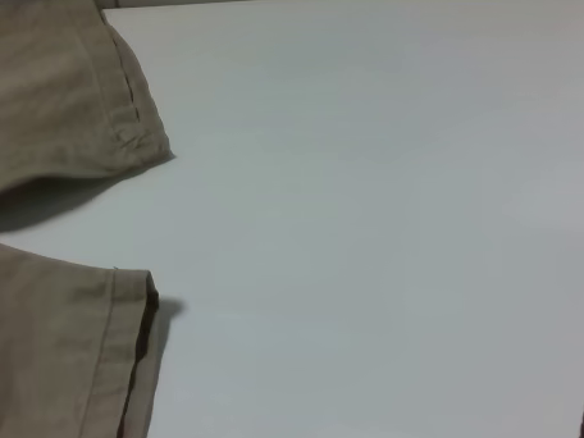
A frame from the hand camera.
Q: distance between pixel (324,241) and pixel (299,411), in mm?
approx. 116 mm
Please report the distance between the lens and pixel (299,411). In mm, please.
approx. 403 mm
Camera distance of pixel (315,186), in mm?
approx. 511 mm
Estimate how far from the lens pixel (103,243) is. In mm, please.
approx. 480 mm
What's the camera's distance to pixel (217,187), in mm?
approx. 512 mm
